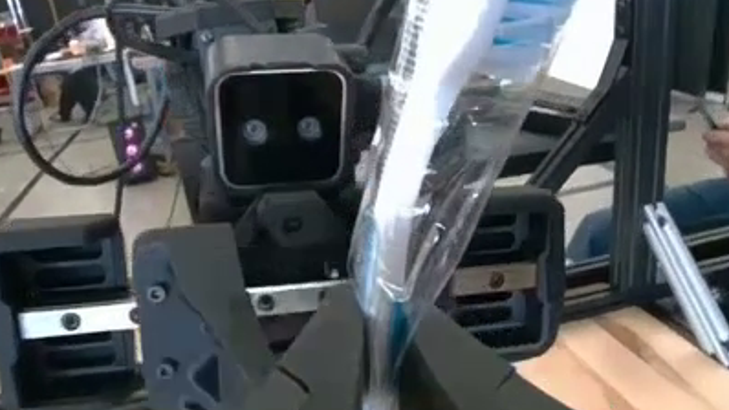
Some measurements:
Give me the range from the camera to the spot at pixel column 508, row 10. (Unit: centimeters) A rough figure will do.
~8 centimeters
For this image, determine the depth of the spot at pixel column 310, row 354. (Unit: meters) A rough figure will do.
~0.08 meters
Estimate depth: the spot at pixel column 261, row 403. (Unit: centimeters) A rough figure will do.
~7 centimeters
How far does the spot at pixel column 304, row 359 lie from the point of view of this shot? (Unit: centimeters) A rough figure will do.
~8 centimeters
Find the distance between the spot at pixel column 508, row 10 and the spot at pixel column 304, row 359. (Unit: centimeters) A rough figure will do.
~5 centimeters
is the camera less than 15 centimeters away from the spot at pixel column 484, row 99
Yes
